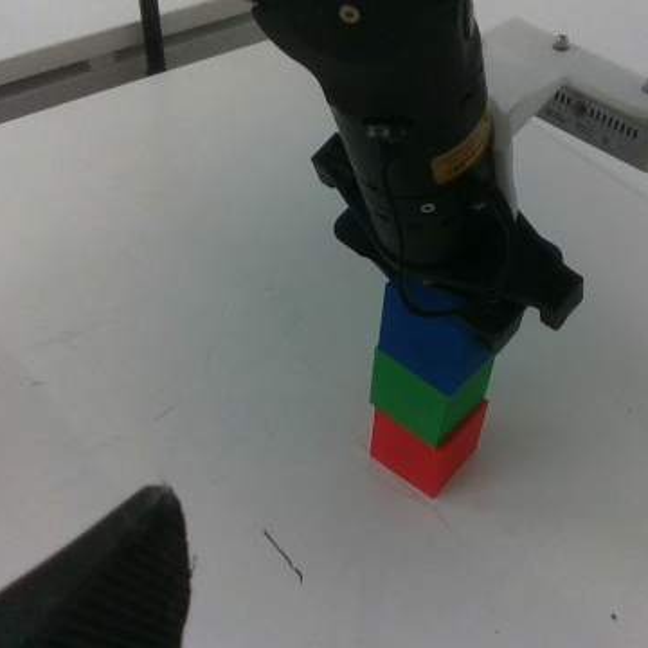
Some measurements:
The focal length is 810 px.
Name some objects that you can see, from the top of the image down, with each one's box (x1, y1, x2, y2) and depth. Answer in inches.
- green cube: [371, 349, 495, 448]; 17.8 in
- red cube: [371, 400, 488, 499]; 19.0 in

